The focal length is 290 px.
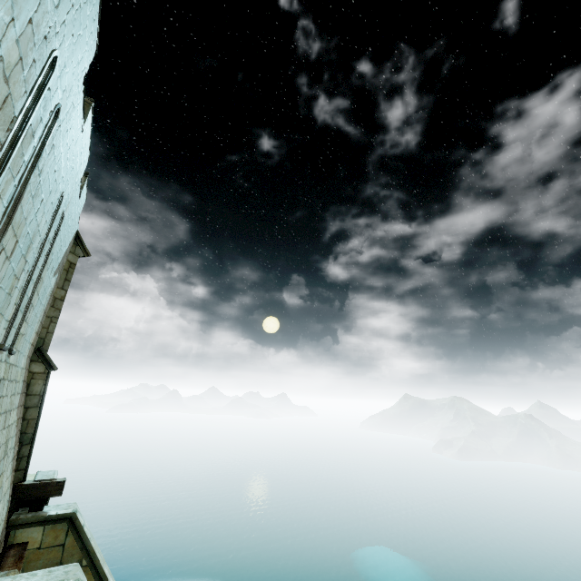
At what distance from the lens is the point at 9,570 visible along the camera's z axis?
23.7 ft

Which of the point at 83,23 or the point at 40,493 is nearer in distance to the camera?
the point at 83,23

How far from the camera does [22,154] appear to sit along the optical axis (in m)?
3.86

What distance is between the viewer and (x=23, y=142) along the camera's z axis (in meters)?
3.77

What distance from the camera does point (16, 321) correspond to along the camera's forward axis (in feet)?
20.4

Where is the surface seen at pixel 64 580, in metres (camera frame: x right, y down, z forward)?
(-4.59, 5.90, 5.91)

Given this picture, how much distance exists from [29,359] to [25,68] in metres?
9.14

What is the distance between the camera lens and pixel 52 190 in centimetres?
584

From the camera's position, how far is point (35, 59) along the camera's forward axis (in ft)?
11.3

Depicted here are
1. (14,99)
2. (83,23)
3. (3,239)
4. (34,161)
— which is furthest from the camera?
(83,23)

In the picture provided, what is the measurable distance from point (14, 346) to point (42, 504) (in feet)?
20.3

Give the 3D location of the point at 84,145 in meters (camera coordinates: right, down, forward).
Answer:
(-5.44, -3.83, 7.68)

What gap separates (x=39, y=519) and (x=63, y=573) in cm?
393

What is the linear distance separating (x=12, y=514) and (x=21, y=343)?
582 cm

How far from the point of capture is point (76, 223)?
10.3 metres

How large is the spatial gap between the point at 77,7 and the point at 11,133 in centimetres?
251

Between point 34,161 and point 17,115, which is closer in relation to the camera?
point 17,115

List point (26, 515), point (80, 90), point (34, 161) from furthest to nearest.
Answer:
1. point (26, 515)
2. point (80, 90)
3. point (34, 161)

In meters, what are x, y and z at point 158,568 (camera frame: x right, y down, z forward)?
(-36.32, 76.51, 79.88)

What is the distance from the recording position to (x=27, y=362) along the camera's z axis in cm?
890

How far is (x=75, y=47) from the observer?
4672 mm

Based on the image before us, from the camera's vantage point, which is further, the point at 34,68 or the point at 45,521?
the point at 45,521

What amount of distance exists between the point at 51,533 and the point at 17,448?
2.83 metres
